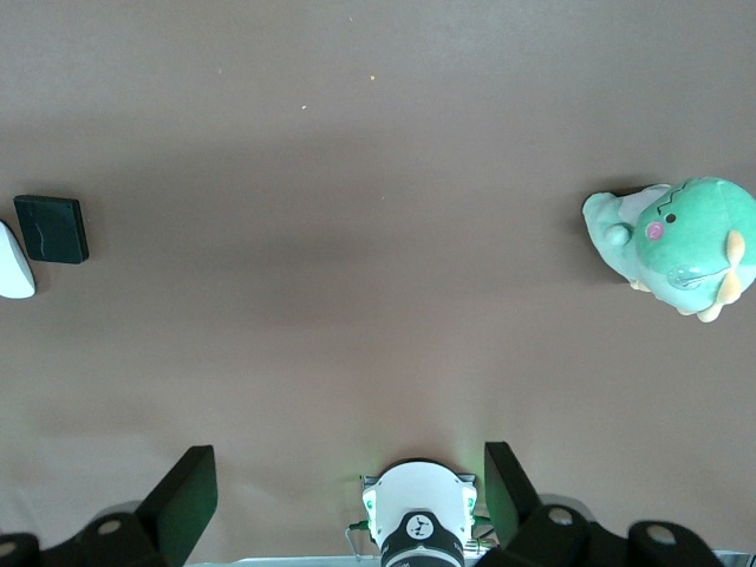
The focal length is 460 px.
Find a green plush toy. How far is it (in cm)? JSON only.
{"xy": [679, 243], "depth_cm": 39.8}
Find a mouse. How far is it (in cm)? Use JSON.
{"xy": [15, 265], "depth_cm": 59.7}
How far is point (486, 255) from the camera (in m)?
0.583
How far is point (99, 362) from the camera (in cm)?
67.7
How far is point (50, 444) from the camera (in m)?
0.753
